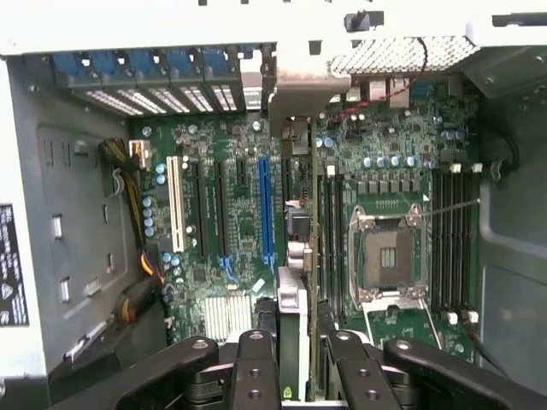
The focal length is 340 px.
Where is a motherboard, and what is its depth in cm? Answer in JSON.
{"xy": [397, 164], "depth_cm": 31.0}
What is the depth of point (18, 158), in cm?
16.5
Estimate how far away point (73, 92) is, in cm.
20.6
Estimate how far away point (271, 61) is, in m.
0.20
